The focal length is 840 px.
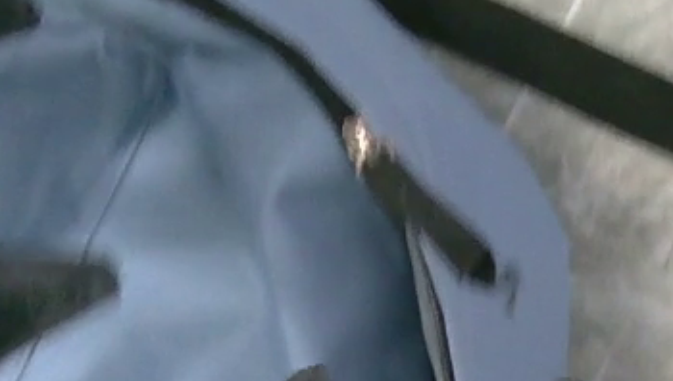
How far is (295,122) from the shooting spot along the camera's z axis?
0.232m

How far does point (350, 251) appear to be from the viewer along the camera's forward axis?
0.751 feet

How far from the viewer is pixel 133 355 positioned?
0.280 metres

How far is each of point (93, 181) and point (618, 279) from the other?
179 mm

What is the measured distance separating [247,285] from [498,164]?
0.086 m

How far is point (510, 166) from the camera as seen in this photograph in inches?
10.17

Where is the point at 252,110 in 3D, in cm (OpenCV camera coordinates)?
(-2.2, -2.2, 24.1)

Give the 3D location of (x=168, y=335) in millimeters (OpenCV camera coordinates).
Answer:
(-53, 47, 275)

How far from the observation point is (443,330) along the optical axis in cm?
21.0

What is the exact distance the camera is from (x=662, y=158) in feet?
0.929

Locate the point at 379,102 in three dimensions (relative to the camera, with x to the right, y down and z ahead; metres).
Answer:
(0.012, -0.022, 0.222)

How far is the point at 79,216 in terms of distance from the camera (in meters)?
0.273

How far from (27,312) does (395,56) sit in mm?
124

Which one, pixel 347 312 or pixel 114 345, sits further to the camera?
pixel 114 345

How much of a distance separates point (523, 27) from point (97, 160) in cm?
15.6

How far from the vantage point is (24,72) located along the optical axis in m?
0.265

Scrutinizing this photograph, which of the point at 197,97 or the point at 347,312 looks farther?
the point at 197,97

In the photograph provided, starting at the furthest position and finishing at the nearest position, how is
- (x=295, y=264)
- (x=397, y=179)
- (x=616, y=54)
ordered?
(x=616, y=54)
(x=295, y=264)
(x=397, y=179)

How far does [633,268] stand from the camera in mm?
287

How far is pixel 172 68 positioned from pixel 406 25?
10.3cm

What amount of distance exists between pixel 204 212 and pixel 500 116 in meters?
0.120

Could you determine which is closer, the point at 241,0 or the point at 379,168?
the point at 379,168

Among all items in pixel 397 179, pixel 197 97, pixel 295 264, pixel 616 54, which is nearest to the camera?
pixel 397 179
